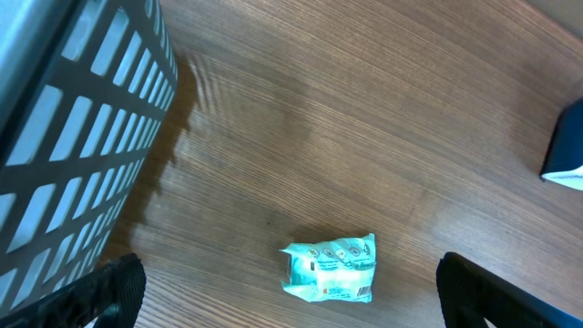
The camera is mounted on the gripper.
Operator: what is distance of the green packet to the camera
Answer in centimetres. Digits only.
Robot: 31.4
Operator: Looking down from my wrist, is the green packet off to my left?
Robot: No
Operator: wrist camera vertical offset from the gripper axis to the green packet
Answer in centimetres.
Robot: down: 16.8
